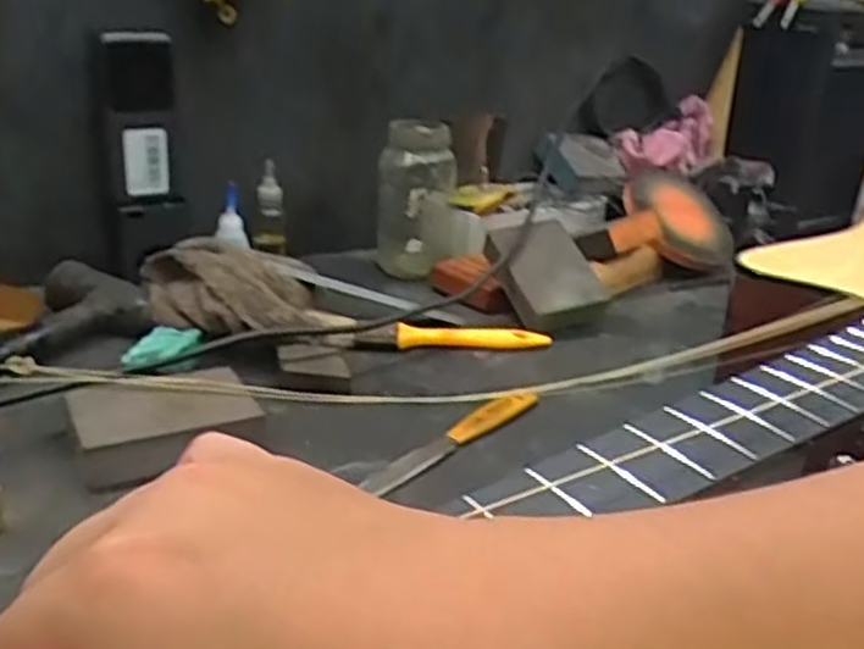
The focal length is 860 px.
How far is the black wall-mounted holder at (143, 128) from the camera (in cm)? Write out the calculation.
Edge pixels: (132, 30), (142, 205)
Actual size ~ 13.7 cm
Size in the image = sqrt((142 - 132)**2 + (205 - 30)**2) = 175 px
Depth = focal length * actual size / size in the image = 860 * 13.7 / 175 = 67.3 cm
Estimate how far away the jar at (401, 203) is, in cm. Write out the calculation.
Edge pixels: (417, 119), (415, 278)
Actual size ~ 14.9 cm
Size in the image = sqrt((417 - 415)**2 + (278 - 119)**2) = 159 px
Depth = focal length * actual size / size in the image = 860 * 14.9 / 159 = 80.6 cm
